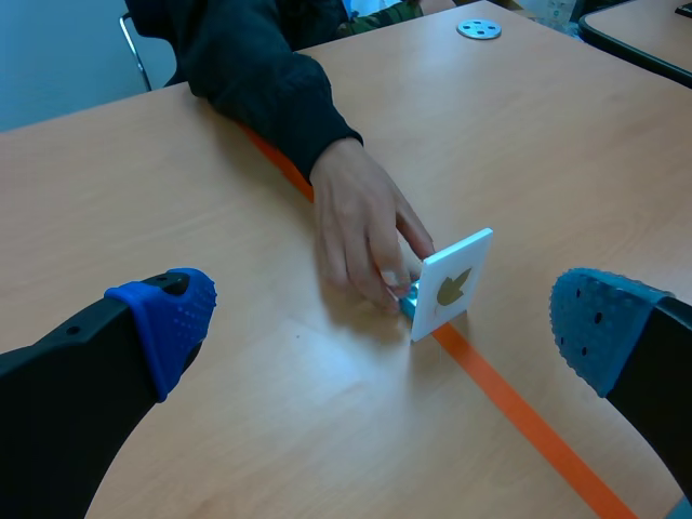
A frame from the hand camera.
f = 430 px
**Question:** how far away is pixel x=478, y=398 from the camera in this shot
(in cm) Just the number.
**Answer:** 30.6

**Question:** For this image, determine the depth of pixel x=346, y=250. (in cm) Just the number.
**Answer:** 33.5

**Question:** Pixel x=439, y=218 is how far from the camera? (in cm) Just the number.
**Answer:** 41.4

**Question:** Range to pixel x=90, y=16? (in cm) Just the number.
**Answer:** 87.0

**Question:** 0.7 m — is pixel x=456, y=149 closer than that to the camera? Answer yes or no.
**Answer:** Yes.

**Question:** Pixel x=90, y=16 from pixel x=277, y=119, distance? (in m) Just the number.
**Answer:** 0.760

